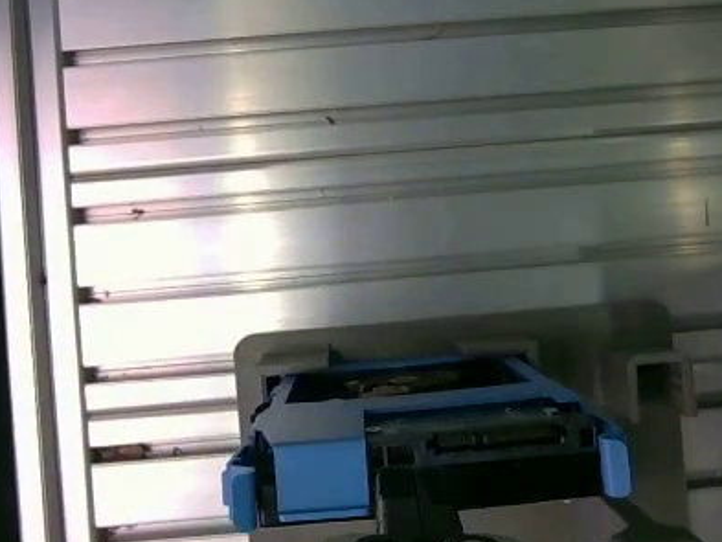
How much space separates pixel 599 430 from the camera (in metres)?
0.21

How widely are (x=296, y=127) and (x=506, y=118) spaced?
0.11 meters

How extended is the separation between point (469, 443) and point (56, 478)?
24.8cm

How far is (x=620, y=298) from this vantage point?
14.55 inches

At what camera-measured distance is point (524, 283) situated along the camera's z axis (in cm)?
36.9

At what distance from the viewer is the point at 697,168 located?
14.49 inches

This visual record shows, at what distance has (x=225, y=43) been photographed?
0.36 meters

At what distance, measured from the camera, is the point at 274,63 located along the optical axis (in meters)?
0.36

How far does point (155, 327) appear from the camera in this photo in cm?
36.8

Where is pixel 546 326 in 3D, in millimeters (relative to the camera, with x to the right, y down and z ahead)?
(93, 27, 365)

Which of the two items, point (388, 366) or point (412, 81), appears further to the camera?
point (412, 81)

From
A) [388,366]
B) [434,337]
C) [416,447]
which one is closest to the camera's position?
[416,447]

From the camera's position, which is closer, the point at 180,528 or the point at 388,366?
the point at 388,366

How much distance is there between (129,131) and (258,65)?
73 millimetres

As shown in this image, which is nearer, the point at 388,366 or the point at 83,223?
the point at 388,366

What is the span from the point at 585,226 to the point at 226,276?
183 mm

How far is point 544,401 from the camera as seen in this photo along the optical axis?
24.3cm

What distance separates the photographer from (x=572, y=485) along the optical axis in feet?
0.70

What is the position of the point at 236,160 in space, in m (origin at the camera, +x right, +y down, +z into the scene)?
(-0.063, -0.056, 0.367)

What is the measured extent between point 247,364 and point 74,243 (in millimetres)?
107

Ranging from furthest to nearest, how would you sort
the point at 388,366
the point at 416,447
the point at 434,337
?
the point at 434,337
the point at 388,366
the point at 416,447

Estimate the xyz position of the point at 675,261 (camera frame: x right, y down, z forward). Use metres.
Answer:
(0.161, -0.005, 0.370)

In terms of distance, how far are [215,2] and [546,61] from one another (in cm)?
17.1
